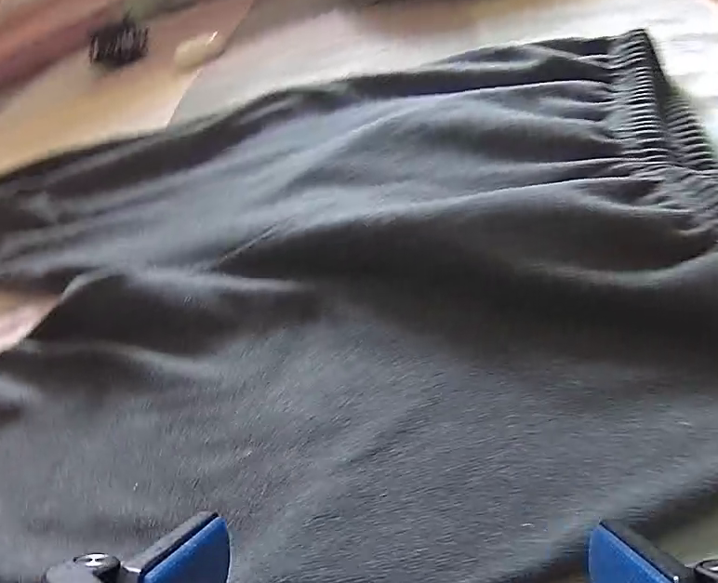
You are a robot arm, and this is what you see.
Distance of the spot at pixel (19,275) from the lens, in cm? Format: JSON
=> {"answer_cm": 38.3}
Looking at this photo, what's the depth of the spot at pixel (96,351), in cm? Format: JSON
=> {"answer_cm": 29.1}
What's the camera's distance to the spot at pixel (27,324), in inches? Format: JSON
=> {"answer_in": 13.8}
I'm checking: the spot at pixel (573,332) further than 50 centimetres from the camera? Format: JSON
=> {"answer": false}
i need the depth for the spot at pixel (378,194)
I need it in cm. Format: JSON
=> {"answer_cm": 31.8}
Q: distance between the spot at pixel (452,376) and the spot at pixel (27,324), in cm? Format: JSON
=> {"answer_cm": 24.7}
